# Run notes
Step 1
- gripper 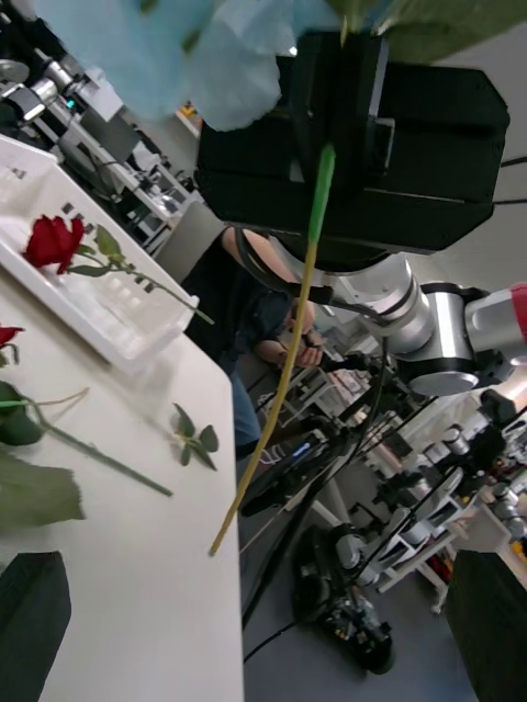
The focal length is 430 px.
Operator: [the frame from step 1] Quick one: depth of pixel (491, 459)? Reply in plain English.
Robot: The distance between the lens and pixel (491, 459) is 2.07m.
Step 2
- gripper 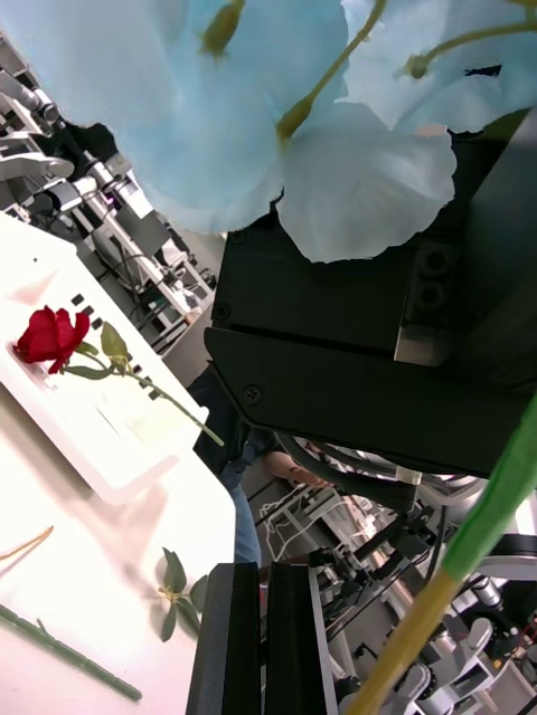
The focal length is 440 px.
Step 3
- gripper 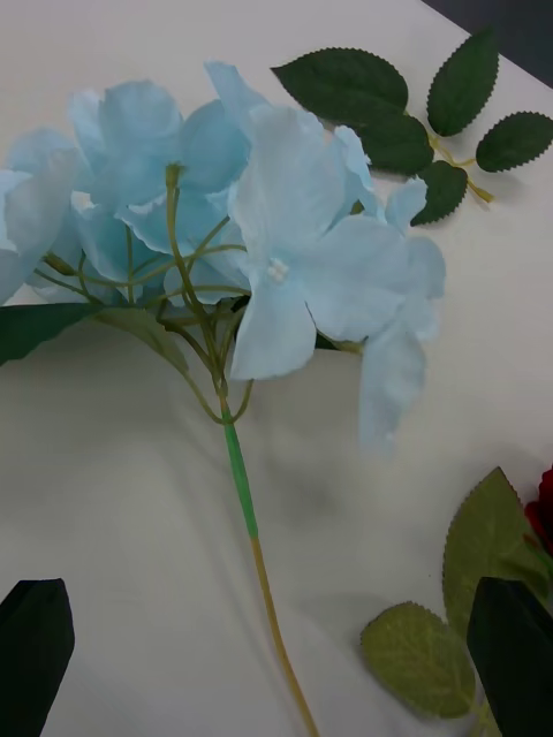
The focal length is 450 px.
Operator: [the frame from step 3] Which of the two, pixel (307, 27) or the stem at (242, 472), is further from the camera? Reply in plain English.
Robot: Between pixel (307, 27) and the stem at (242, 472), the object deeper in the scene is pixel (307, 27).
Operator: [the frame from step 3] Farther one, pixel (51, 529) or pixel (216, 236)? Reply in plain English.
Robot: Between pixel (216, 236) and pixel (51, 529), the one that lies farther from the camera is pixel (51, 529).
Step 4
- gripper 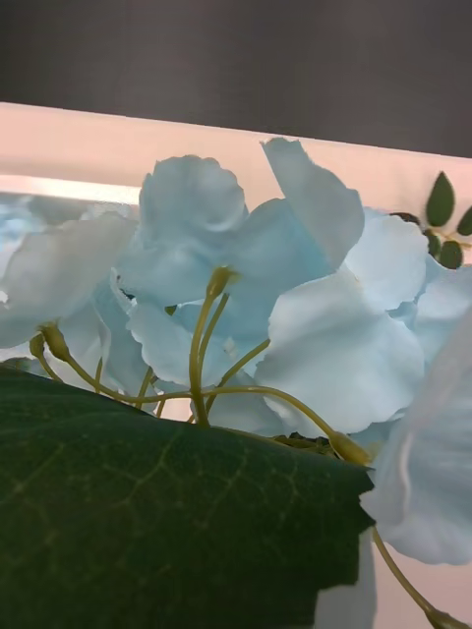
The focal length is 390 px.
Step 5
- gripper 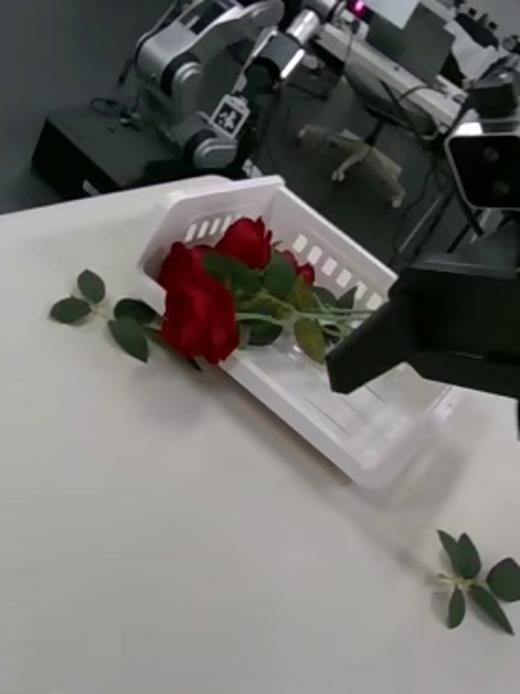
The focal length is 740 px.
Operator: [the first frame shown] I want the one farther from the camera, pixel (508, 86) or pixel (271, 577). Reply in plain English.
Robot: Of pixel (508, 86) and pixel (271, 577), the camera is farther from pixel (508, 86).
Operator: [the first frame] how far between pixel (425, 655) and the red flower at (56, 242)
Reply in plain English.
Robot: The straight-line distance between pixel (425, 655) and the red flower at (56, 242) is 3.30m.
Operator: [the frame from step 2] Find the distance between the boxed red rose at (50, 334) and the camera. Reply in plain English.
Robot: The boxed red rose at (50, 334) has a depth from the camera of 0.55m.
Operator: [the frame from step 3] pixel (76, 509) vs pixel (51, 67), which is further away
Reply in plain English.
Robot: Of pixel (76, 509) and pixel (51, 67), the one with the larger depth is pixel (51, 67).
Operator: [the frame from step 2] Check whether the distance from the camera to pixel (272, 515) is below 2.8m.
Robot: No.
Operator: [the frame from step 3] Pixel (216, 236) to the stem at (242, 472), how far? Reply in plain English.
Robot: Straight-line distance, pixel (216, 236) to the stem at (242, 472): 0.09m.
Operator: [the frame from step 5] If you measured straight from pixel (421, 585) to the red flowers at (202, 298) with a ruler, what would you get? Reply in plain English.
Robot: The real-world distance between pixel (421, 585) and the red flowers at (202, 298) is approximately 0.34m.
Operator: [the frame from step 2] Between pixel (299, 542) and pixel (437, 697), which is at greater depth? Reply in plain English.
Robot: Looking at pixel (299, 542) and pixel (437, 697), the one further back is pixel (299, 542).
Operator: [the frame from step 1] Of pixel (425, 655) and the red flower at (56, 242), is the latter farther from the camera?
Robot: No.
